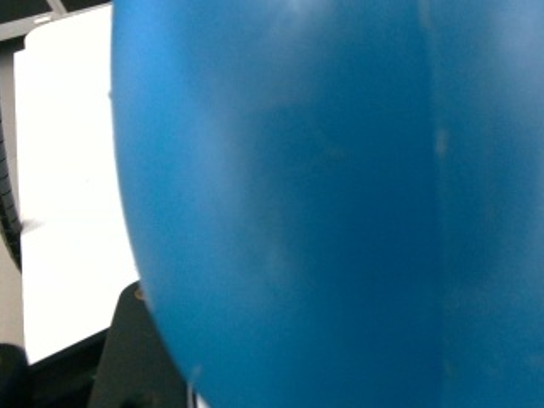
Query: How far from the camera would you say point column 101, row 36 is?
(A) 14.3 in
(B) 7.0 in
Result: (A) 14.3 in
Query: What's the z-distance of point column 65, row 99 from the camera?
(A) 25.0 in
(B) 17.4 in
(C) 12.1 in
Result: (C) 12.1 in
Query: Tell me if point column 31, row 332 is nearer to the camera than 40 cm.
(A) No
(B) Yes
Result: (B) Yes
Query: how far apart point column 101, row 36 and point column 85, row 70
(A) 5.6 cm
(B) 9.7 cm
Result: (A) 5.6 cm
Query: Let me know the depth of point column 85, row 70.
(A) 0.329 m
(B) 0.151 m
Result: (A) 0.329 m
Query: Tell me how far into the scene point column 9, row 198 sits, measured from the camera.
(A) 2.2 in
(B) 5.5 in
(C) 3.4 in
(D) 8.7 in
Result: (D) 8.7 in
